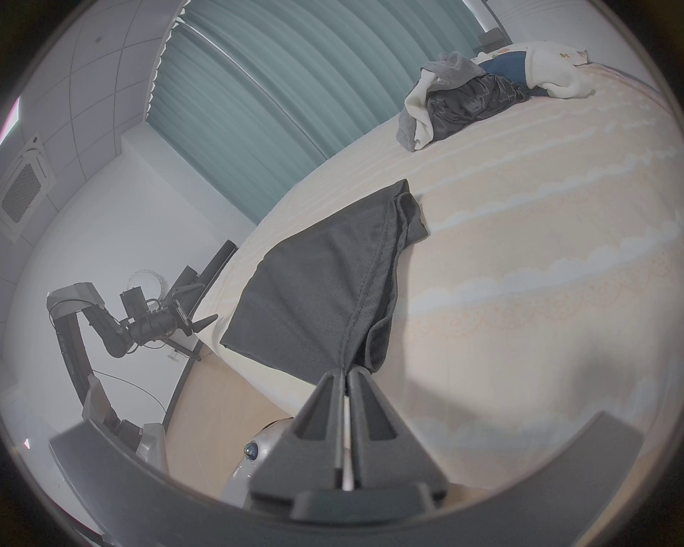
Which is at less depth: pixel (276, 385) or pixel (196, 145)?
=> Pixel (276, 385), I think.
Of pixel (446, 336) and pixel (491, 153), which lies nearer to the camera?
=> I'd say pixel (446, 336).
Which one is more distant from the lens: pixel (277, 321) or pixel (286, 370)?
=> pixel (277, 321)
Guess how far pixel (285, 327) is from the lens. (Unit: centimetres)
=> About 17.4 centimeters.
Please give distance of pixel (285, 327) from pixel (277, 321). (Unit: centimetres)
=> 1.9 centimeters
